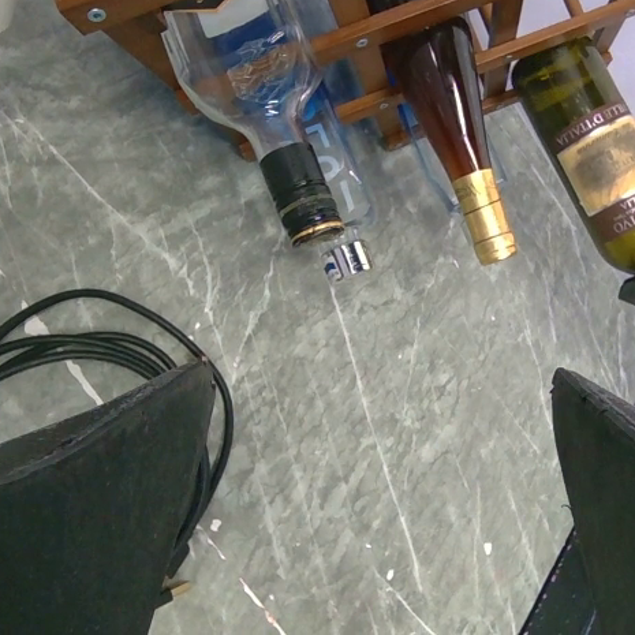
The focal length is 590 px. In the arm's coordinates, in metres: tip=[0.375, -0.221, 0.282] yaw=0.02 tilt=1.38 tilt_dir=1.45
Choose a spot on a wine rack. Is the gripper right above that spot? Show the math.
Wine rack: at (109, 12)
Going straight down, the gripper lands at: (117, 495)
Gap right in the image ≈ -0.081 m
Gap up in the image ≈ 0.174 m
Image right, in the arm's axes = (cos(yaw), sin(yaw)) = (cos(0.02), sin(0.02)) = (1.000, 0.020)
Image up, in the arm's axes = (-sin(yaw), cos(yaw)) = (-0.020, 1.000)
Move = gap right × image right + gap up × image up = -0.081 × (1.000, 0.020) + 0.174 × (-0.020, 1.000) = (-0.084, 0.172) m
New position = tip + move = (0.375, -0.221) + (-0.084, 0.172) = (0.291, -0.049) m
Distance to move = √((-0.084)² + 0.172²) = 0.191 m
Lined up (within 0.02 m)? 0.191 ≥ 0.02, so no
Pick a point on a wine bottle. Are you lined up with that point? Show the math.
Wine bottle: at (572, 101)
Going straight down, the gripper lands at: (117, 495)
Gap right in the image ≈ 0.243 m
Gap up in the image ≈ 0.315 m
Image right, in the arm's axes = (cos(yaw), sin(yaw)) = (cos(0.02), sin(0.02)) = (1.000, 0.020)
Image up, in the arm's axes = (-sin(yaw), cos(yaw)) = (-0.020, 1.000)
Move = gap right × image right + gap up × image up = 0.243 × (1.000, 0.020) + 0.315 × (-0.020, 1.000) = (0.237, 0.320) m
New position = tip + move = (0.375, -0.221) + (0.237, 0.320) = (0.612, 0.099) m
Distance to move = √(0.237² + 0.320²) = 0.398 m
Lined up (within 0.02 m)? 0.398 ≥ 0.02, so no
